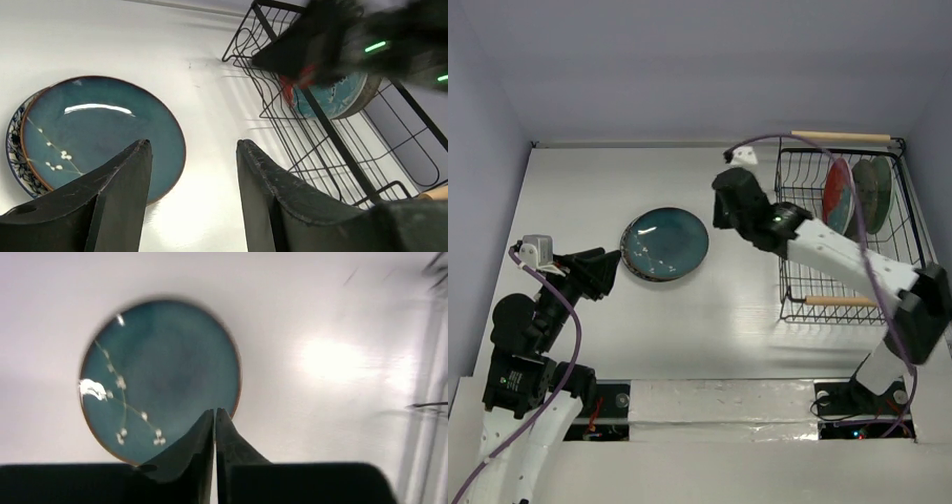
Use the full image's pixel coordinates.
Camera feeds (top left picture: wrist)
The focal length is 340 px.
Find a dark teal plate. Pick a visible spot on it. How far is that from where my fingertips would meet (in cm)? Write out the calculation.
Where the fingertips would meet: pixel (192, 145), depth ~ 14.9 cm
Dark teal plate: pixel (95, 133), depth ~ 45.4 cm
Forward = object depth - fingertip depth = 45.4 - 14.9 = 30.5 cm
Right of the fingertips ~ -14.2 cm
Down from the fingertips ~ 1.8 cm
Total distance = sqrt(forward**2 + right**2 + down**2) = sqrt(30.5**2 + (-14.2)**2 + 1.8**2) = 33.7 cm
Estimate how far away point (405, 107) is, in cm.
81.2
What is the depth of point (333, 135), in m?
0.470
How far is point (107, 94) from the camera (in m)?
0.490
